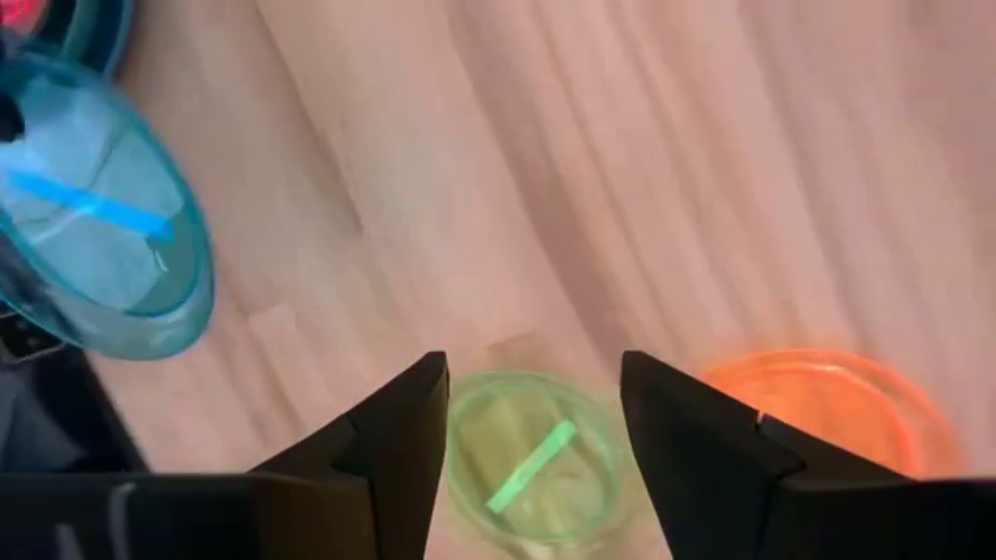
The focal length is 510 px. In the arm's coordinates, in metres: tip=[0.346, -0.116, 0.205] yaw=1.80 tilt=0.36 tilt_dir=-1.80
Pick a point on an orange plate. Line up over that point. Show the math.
Orange plate: at (828, 391)
Where the gripper would land: (624, 249)
Gap right in the image ≈ 0.117 m
Gap up in the image ≈ -0.077 m
Image right, in the arm's axes = (cos(yaw), sin(yaw)) = (cos(1.80), sin(1.80)) = (-0.227, 0.974)
Image up, in the arm's axes = (-sin(yaw), cos(yaw)) = (-0.974, -0.227)
Move = gap right * image right + gap up * image up = 0.117 * (-0.227, 0.974) + (-0.077) * (-0.974, -0.227) = (0.048, 0.131) m
Goal = tip + move = (0.346, -0.116) + (0.048, 0.131) = (0.394, 0.015) m
Length of the move = sqrt(0.048^2 + 0.131^2) = 0.140 m
Lined up before moving (within 0.02 m)? 0.140 >= 0.02, so no
